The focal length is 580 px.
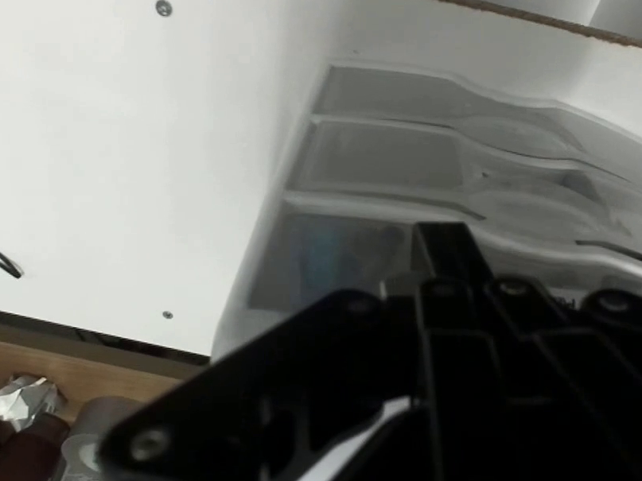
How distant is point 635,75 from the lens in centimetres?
24.1

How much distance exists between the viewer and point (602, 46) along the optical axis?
0.771 feet

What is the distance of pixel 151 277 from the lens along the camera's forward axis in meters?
0.367

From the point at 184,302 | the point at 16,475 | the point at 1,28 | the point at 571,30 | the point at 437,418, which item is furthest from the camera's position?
the point at 16,475

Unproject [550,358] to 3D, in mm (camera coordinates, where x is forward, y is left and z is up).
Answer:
(93, -37, -19)

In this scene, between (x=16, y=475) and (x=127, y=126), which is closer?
(x=127, y=126)

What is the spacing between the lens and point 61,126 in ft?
1.007

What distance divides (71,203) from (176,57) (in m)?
0.120

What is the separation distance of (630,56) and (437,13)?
0.081 m

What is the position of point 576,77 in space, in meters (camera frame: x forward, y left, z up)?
(0.245, -0.109, 0.070)

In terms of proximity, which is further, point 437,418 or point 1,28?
point 1,28

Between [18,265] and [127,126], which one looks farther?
[18,265]

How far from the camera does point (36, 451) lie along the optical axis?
1.965 feet

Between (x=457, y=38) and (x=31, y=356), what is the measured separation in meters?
0.506

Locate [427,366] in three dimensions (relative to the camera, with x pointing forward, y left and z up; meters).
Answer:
(0.090, -0.017, -0.020)

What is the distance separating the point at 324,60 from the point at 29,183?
18.8cm

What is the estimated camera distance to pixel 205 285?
36.3 centimetres

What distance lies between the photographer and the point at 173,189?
1.049 ft

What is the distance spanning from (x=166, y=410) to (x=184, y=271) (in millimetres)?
276

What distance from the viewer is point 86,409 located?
0.599 meters

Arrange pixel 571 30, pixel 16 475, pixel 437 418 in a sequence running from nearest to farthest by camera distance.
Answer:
pixel 437 418, pixel 571 30, pixel 16 475

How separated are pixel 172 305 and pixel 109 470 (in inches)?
12.18

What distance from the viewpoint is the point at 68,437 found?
1.949 feet
